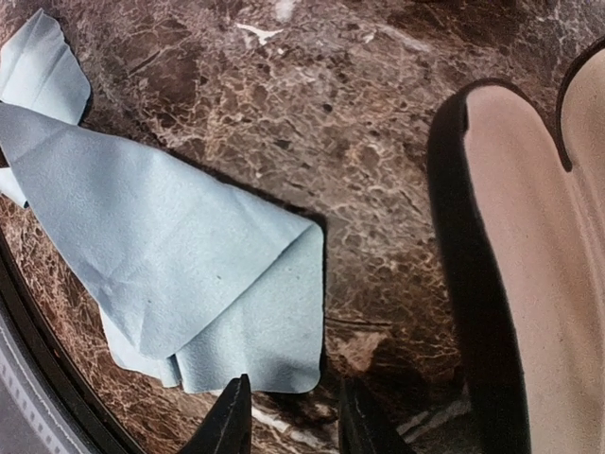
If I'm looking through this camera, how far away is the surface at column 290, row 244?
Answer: 9.4 cm
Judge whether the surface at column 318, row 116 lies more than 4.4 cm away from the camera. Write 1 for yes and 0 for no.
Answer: 1
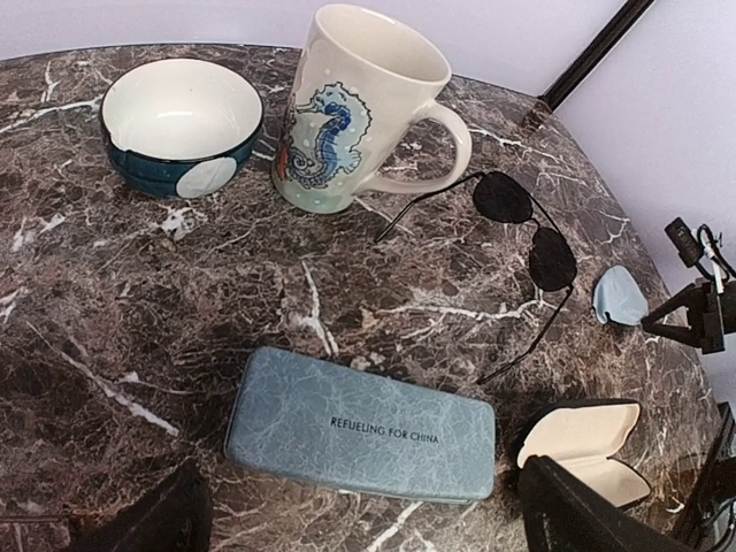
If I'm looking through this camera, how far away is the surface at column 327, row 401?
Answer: 20.2 cm
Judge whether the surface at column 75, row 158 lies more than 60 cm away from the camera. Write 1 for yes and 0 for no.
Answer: 0
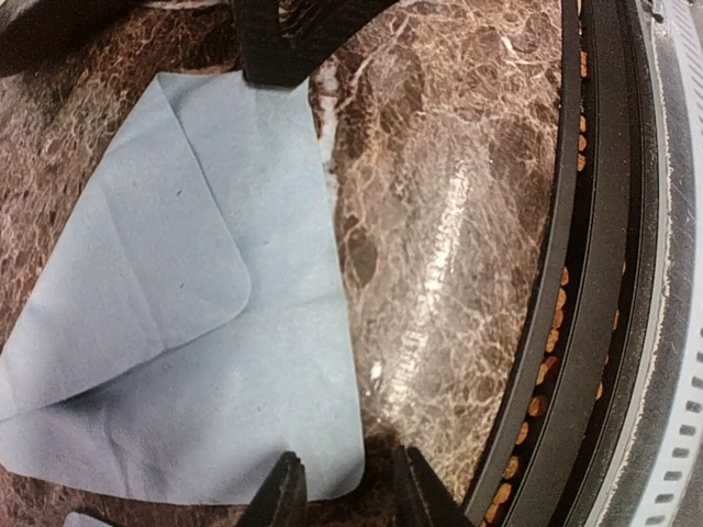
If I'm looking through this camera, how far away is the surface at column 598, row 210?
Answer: 11.7 cm
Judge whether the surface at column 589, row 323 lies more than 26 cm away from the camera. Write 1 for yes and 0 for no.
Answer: 0
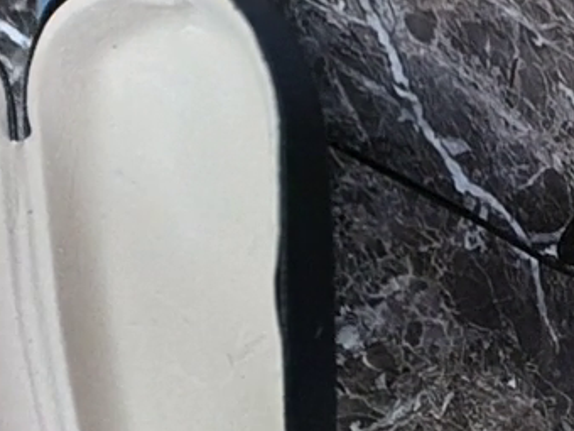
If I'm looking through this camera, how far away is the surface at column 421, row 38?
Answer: 25.5 cm
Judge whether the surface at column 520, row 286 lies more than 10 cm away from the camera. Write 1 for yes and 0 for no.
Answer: 1
